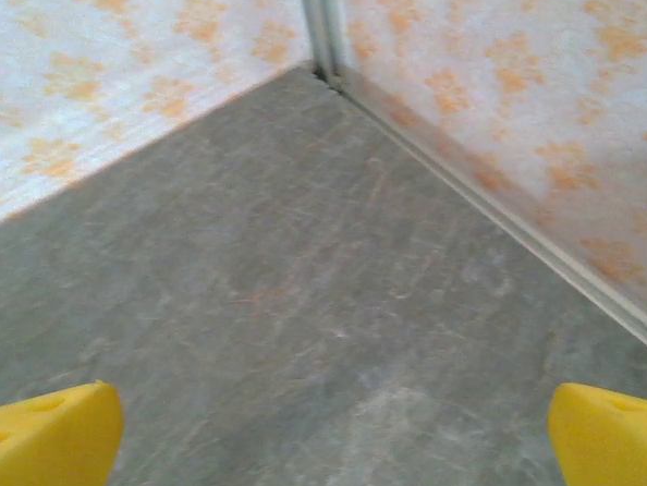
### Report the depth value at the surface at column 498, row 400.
~0.289 metres

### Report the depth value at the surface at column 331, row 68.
~0.551 metres

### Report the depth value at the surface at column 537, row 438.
~0.272 metres

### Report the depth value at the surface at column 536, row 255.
~0.346 metres

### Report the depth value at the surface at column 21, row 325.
~0.392 metres

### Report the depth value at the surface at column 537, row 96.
~0.332 metres

